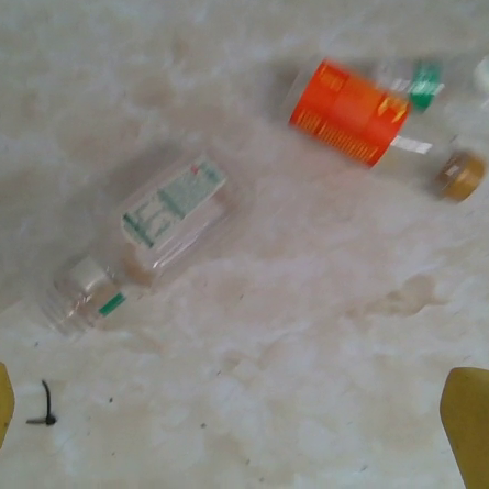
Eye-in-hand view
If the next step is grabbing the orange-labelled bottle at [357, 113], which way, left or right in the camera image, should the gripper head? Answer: right
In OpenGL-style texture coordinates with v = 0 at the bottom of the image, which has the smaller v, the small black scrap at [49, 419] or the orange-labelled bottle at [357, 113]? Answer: the small black scrap
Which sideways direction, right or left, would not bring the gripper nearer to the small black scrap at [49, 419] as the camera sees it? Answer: right
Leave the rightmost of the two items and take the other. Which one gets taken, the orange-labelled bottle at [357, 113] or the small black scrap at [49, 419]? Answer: the small black scrap
